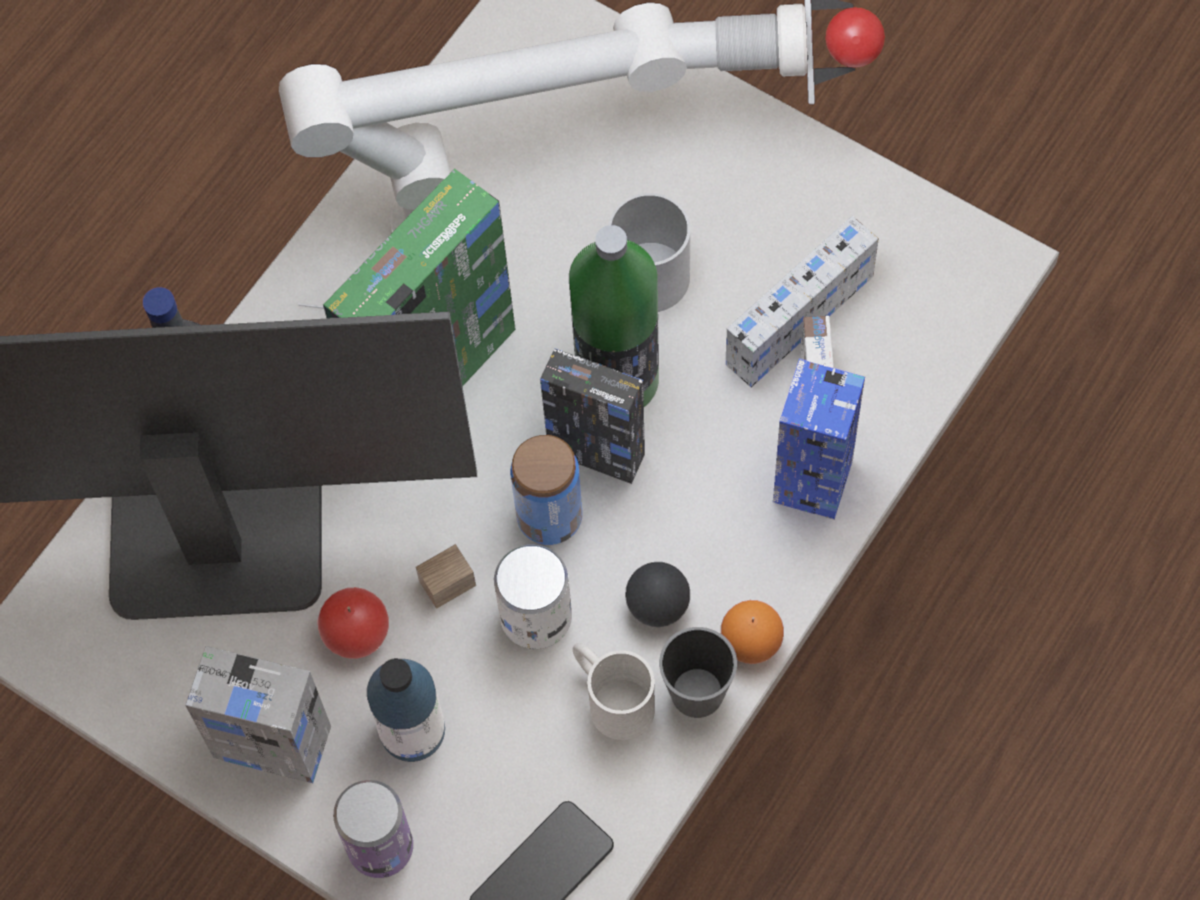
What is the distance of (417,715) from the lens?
253.5 cm

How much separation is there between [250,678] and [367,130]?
0.569 meters

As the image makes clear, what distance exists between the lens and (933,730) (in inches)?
130.09

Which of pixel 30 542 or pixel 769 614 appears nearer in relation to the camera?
pixel 769 614

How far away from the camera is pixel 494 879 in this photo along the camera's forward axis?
8.490 ft

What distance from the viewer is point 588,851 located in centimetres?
259.6

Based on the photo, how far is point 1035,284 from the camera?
2.846 meters

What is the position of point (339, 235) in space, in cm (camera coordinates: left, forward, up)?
(28.6, 289.4, 23.5)

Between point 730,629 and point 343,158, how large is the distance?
1275mm

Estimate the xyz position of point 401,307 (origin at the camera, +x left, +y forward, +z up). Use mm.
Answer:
(192, 2546, 137)

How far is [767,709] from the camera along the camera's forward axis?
130.77 inches

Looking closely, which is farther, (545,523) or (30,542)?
(30,542)

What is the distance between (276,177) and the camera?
365.5 cm

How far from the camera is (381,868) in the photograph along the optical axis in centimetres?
256.4

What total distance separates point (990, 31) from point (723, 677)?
1415 mm

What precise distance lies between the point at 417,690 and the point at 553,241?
23.41 inches

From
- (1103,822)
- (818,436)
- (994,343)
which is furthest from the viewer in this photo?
(1103,822)
